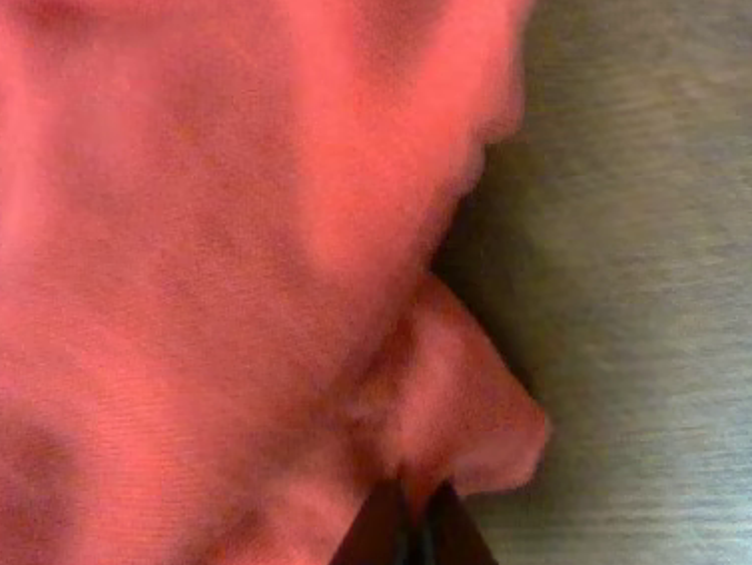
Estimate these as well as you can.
Question: By how much, and which way, is the red cloth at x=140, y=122 off to the side of the gripper? Give it in inches.
Answer: left by 1.6

Question: In the camera on the hand, the red cloth is how much up or down from the gripper center line? Give it in inches.
Answer: up by 2.0

Question: How far must you still advance to be level with the red cloth? Give it in inches.
Answer: 1.1

